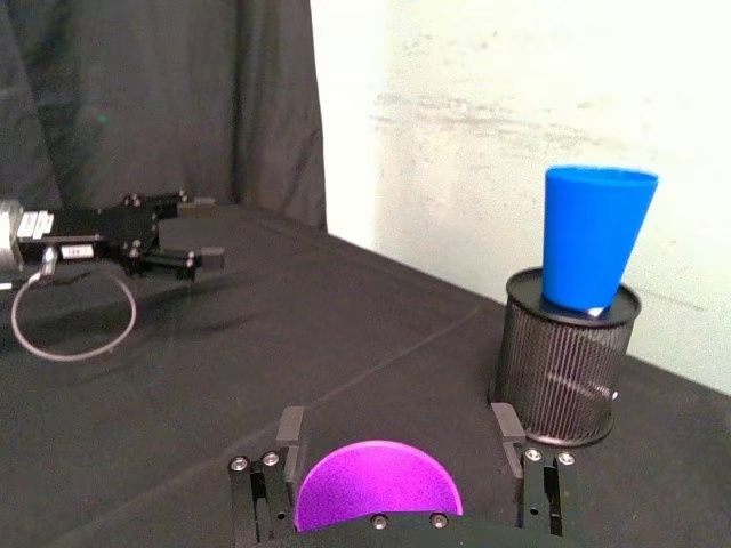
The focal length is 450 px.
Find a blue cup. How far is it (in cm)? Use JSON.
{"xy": [597, 206], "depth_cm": 24.9}
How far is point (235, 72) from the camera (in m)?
0.830
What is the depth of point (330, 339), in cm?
43.0
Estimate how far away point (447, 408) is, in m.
0.340
